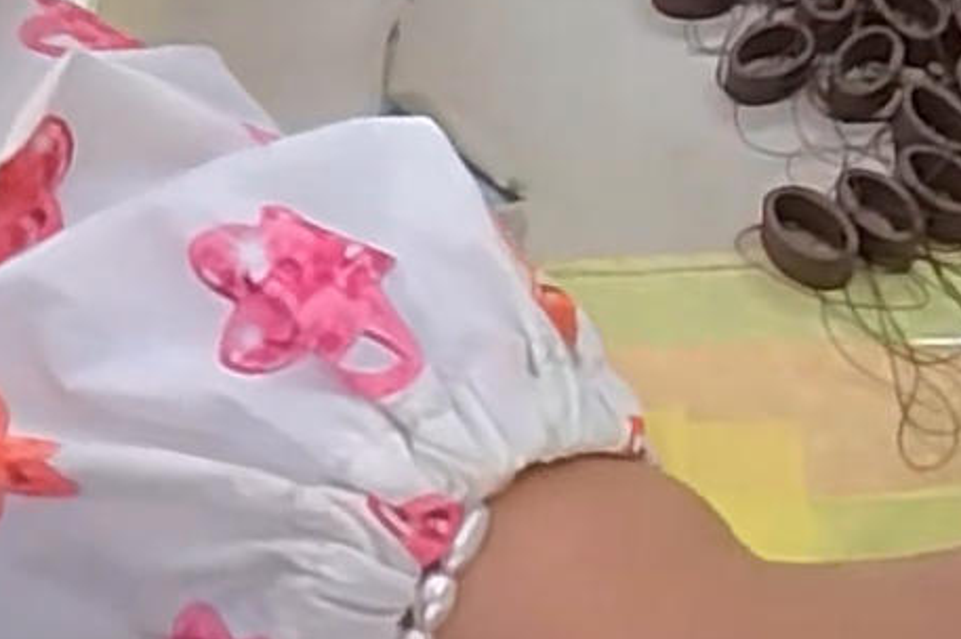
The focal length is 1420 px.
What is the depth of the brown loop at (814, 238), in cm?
28.1
